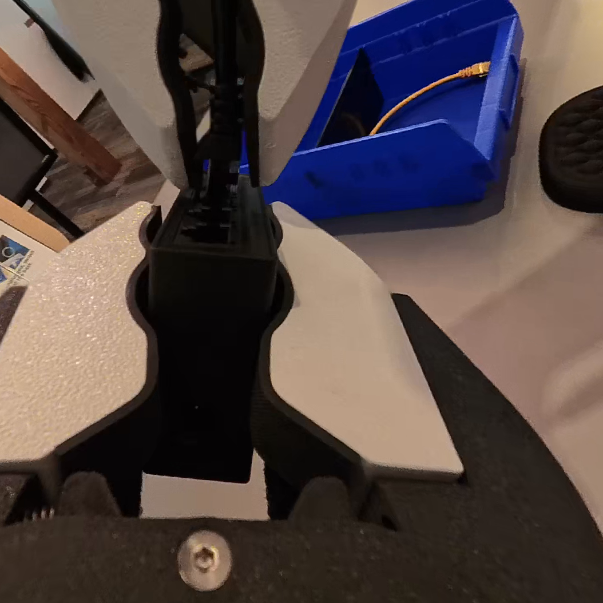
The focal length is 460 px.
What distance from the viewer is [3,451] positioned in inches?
2.36

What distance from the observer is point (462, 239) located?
16.05 inches

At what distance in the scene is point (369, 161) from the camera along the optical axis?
396 mm

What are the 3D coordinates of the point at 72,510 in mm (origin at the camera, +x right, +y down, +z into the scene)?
(-29, 25, 56)

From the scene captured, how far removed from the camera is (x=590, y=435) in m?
0.30

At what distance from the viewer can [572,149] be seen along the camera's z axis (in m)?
0.38

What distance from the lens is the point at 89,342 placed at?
0.08 meters

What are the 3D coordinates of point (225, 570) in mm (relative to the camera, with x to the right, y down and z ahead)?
(-9, 28, 54)

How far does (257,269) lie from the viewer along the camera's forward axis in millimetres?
84

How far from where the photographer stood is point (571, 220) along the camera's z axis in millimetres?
373

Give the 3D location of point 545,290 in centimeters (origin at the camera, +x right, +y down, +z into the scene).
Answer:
(15.7, -1.3, 35.4)

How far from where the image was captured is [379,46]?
1.679ft
